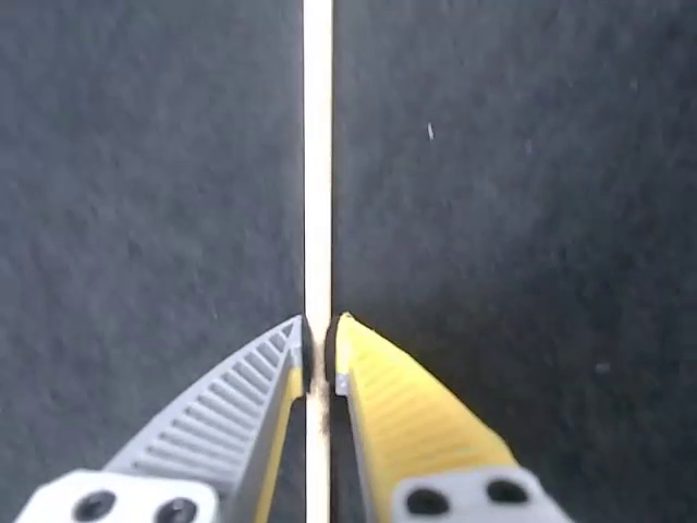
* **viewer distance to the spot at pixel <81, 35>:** 14.2 cm
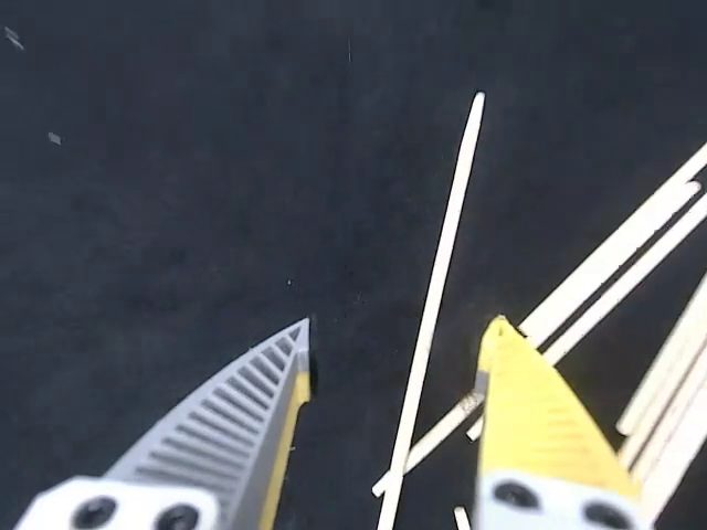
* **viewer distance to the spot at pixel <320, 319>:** 20.9 cm
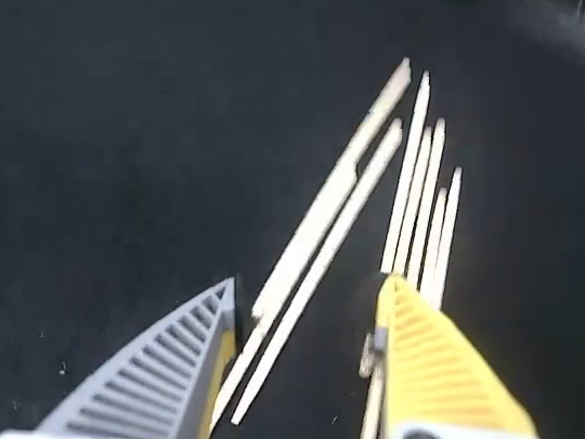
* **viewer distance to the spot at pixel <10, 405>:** 21.6 cm
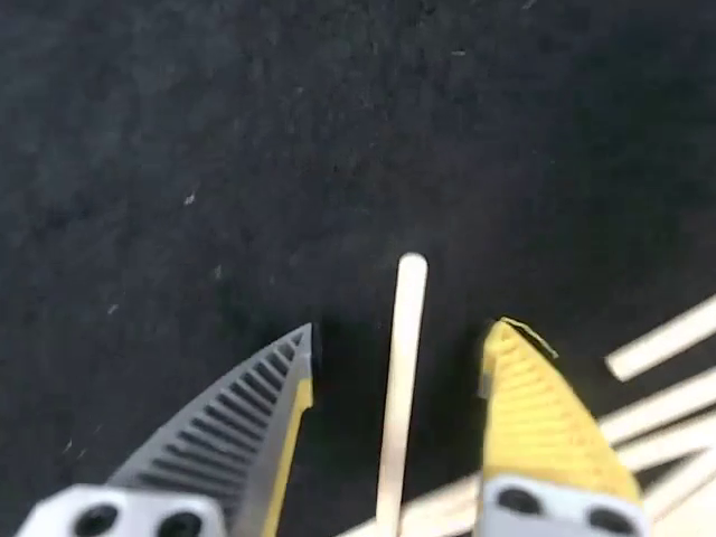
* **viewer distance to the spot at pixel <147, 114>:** 10.9 cm
